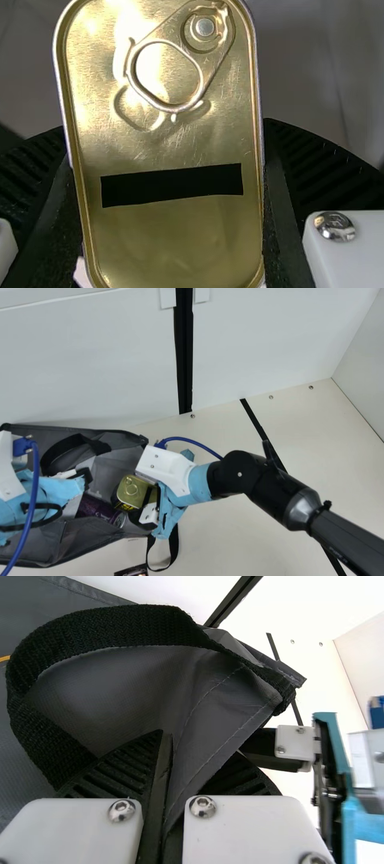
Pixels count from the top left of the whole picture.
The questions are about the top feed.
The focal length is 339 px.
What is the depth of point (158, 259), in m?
0.097
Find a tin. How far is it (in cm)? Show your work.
Pixel: (170, 233)
Edge pixels: (68, 153), (260, 138)
Size in the image = √((260 − 68)² + (153 − 138)²) = 193 px
Actual size ≈ 5.3 cm
Distance from the camera = focal length × actual size / size in the image = 339 × 5.3 / 193 = 9.3 cm
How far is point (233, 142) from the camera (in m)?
0.094
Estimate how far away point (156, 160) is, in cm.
9.4
